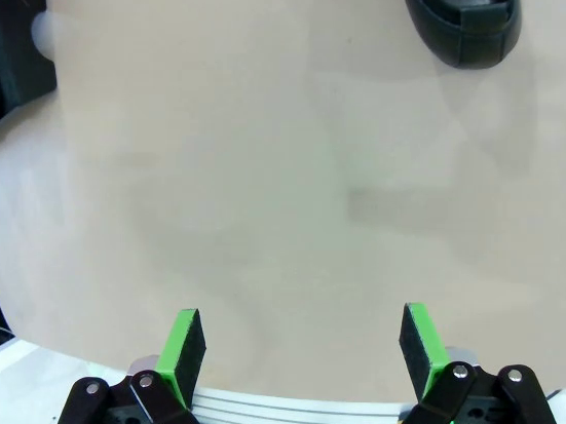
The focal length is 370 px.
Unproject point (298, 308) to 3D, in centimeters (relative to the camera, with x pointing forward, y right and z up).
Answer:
(34.2, 1.4, -9.0)

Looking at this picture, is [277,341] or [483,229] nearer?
[483,229]

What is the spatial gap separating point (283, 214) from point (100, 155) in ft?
0.756

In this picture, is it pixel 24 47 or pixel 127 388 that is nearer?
pixel 127 388

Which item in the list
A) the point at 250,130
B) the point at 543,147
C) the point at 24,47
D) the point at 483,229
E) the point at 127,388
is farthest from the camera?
the point at 24,47

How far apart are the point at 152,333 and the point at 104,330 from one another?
0.106 metres

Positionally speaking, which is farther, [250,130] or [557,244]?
[250,130]

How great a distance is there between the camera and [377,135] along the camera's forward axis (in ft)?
0.898

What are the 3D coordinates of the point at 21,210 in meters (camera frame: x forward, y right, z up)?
(0.498, -0.422, 0.001)

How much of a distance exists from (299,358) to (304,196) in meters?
0.168

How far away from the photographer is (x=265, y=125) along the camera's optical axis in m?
0.306

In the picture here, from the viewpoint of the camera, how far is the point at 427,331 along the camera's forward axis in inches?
4.48

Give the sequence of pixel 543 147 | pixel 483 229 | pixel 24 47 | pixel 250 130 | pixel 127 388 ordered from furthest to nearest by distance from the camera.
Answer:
pixel 24 47, pixel 250 130, pixel 483 229, pixel 543 147, pixel 127 388

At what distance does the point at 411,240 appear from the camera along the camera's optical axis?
285mm

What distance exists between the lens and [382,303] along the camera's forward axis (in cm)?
30.9

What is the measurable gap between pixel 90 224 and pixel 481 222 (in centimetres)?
42.8

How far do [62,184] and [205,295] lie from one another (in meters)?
0.250

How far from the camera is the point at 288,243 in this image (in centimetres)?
32.8

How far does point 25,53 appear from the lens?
1.140 ft

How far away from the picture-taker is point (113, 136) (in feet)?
1.232

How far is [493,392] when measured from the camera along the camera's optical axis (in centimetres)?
8.6

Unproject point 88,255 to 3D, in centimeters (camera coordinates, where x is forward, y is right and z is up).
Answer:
(44.6, -25.6, -5.7)

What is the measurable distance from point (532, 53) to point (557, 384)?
0.976ft
